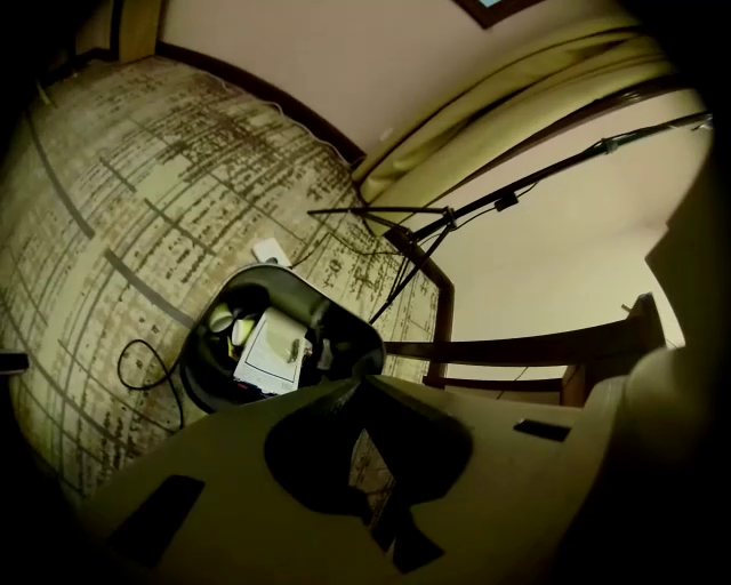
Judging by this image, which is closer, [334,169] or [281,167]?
[281,167]

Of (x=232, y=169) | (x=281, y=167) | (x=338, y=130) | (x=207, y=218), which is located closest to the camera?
(x=207, y=218)

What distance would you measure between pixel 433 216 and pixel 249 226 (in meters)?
0.749

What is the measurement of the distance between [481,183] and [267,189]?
0.812 m

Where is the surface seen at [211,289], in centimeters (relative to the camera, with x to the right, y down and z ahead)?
(-40.4, 0.3, 37.9)

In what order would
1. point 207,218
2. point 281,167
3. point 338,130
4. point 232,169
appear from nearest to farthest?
point 207,218 → point 232,169 → point 281,167 → point 338,130

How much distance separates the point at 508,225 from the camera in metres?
0.609

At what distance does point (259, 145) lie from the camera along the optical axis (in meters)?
0.531

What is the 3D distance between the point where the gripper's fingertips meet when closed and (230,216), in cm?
60.0

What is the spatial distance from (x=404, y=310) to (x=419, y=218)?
448 mm

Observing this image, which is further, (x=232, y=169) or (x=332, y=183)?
(x=332, y=183)

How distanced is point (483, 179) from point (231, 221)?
904 mm

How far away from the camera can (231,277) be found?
17.7 cm

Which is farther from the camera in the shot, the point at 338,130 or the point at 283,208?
the point at 338,130

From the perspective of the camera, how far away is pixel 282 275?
0.233 meters

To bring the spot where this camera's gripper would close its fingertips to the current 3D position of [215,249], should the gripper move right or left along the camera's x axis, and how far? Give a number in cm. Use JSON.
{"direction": "left", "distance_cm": 42.7}

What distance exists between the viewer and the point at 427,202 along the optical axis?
58.0 centimetres

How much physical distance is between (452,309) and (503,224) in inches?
21.10

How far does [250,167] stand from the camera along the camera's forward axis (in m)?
0.498

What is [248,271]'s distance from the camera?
0.648 feet

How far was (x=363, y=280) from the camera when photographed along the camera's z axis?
0.707 meters

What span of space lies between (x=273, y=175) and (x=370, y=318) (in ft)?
2.250

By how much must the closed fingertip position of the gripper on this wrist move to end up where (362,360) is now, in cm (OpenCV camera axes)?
(-0.6, 9.2, 22.0)

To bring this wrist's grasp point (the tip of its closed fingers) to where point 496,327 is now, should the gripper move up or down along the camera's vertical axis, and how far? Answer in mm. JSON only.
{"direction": "down", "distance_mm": 135}

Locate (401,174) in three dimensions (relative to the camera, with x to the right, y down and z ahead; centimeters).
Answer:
(16.8, -47.9, 63.4)

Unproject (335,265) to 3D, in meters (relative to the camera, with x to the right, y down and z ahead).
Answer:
(-0.099, -0.086, 0.638)

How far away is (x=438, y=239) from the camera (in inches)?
17.01
